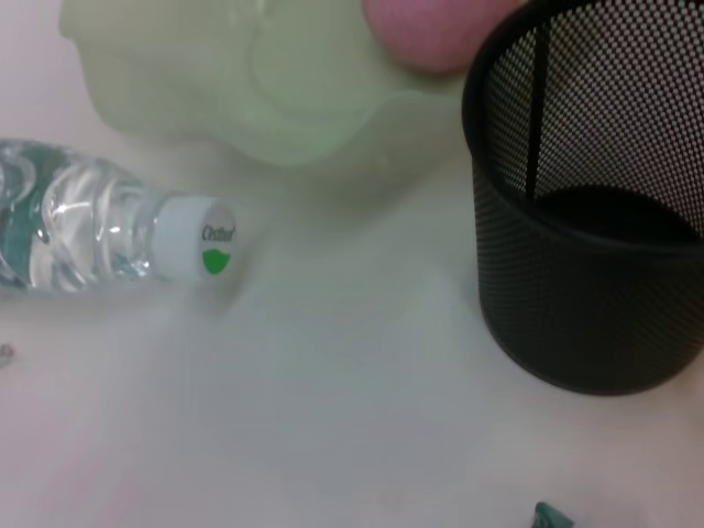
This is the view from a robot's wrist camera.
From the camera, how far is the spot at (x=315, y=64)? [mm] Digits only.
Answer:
312
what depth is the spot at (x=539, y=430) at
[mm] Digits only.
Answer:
222
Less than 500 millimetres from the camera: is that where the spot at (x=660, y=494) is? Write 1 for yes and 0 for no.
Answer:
1
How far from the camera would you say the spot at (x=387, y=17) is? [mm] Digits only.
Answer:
264
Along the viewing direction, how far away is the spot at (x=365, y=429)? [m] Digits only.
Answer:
0.233
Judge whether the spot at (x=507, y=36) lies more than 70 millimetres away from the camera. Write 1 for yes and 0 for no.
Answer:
1
